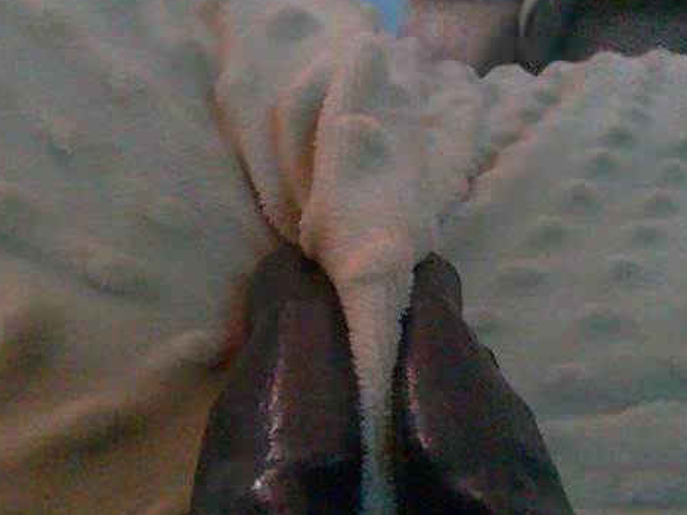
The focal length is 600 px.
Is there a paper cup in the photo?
No, there is no paper cup in view.
Between the fabric at (361, 189) and the spot at pixel (606, 157), what's the distance? Answer in a sentence.
The real-world distance between the fabric at (361, 189) and the spot at pixel (606, 157) is approximately 8.4 cm.
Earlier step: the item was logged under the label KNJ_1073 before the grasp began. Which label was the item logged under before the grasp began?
The item was logged under the label KNJ_1073.
how much farther is the spot at pixel (477, 133) compared to the spot at pixel (582, 439)
Answer in a sentence.
The difference in camera distance, the spot at pixel (477, 133) minus the spot at pixel (582, 439), is 5.9 cm.
From the camera, how far is the fabric at (361, 189)? Answer in a sentence.
The fabric at (361, 189) has a depth from the camera of 8.7 cm.
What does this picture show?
Two dark, shiny gripper fingers are pinching a fold of pale, soft fabric with raised bumps on it.
Quick one: the spot at pixel (461, 372) or the spot at pixel (5, 106), which is farther out from the camera? Answer in a sentence.
Of the spot at pixel (5, 106) and the spot at pixel (461, 372), the one farther from the camera is the spot at pixel (5, 106).
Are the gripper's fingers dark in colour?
Yes, they are dark.
